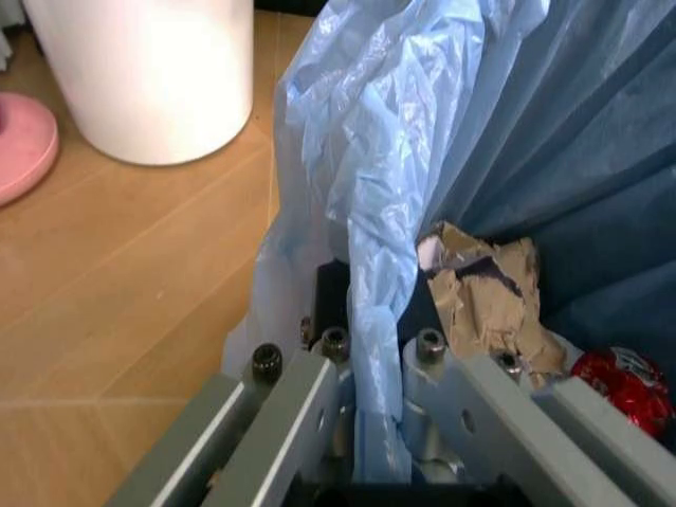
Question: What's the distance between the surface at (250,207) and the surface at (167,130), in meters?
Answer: ~0.157 m

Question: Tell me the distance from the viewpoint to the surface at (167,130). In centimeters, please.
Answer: ~54.1 cm

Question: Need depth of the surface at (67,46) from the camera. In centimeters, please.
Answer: ~45.8 cm

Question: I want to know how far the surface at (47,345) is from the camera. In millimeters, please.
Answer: ~428 mm

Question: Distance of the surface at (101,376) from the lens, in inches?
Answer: ~16.6 in

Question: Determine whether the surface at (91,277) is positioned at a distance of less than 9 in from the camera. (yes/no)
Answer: no

